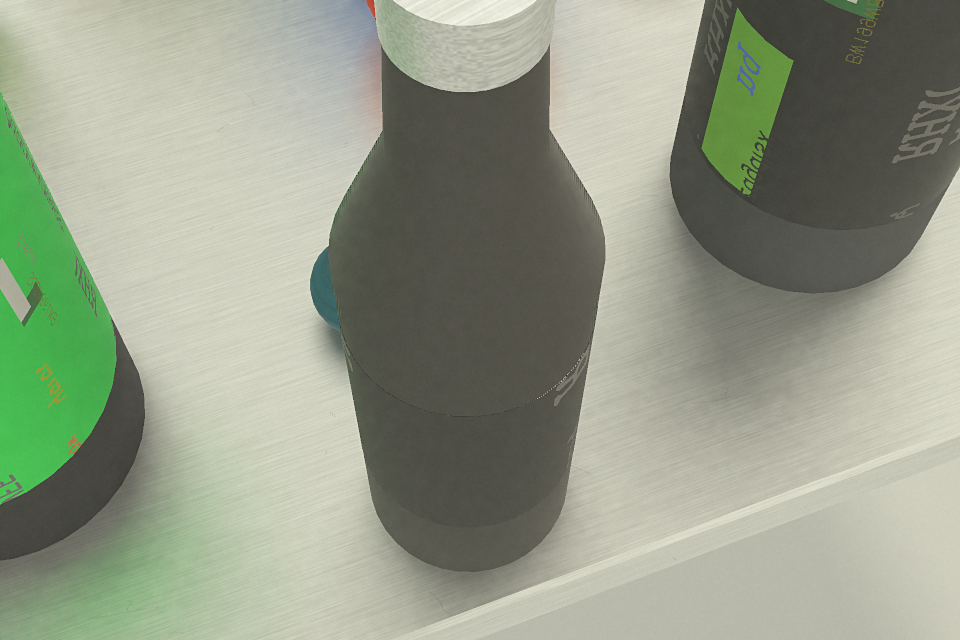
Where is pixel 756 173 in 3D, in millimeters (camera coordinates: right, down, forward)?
(81, -43, 413)

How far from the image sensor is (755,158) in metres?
0.41

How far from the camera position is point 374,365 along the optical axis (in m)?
0.31

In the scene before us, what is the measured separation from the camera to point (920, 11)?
33.4 cm

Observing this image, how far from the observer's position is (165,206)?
0.47 meters

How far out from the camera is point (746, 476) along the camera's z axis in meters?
0.43

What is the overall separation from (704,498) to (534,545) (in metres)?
0.05

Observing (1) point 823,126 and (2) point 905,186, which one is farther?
(2) point 905,186

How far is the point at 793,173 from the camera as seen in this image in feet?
1.32

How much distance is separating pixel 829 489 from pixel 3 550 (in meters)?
0.25

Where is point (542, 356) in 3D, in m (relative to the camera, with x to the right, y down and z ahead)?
(0.013, 0.008, 0.296)

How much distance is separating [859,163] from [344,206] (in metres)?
0.16

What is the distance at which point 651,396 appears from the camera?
44.1 centimetres

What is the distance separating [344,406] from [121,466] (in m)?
0.07

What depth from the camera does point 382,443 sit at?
349 mm

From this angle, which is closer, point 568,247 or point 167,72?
point 568,247

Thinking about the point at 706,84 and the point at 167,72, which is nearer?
the point at 706,84
